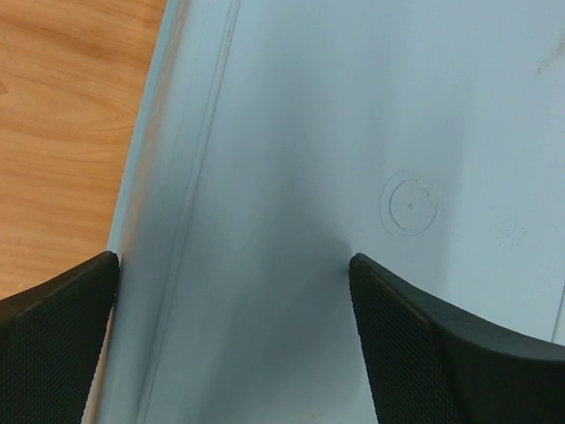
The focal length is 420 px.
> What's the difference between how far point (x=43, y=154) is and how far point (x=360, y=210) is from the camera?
1.5 in
